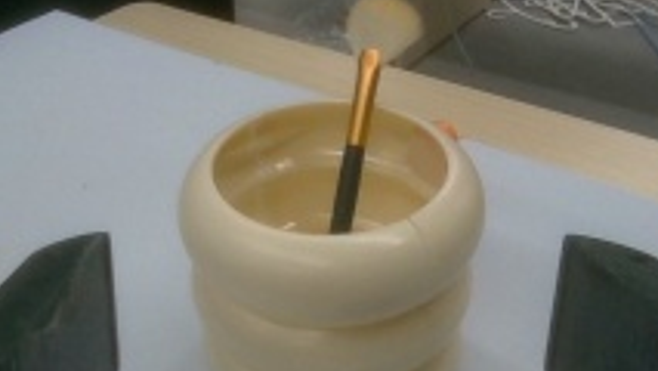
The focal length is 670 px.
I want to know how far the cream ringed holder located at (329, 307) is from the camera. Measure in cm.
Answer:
19.9cm
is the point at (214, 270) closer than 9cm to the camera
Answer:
no
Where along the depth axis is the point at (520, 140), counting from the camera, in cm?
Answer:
46.1cm
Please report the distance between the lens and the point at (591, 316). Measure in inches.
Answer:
3.7in
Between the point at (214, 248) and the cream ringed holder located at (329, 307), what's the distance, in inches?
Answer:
1.6in
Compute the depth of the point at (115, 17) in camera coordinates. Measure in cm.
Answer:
64.2cm
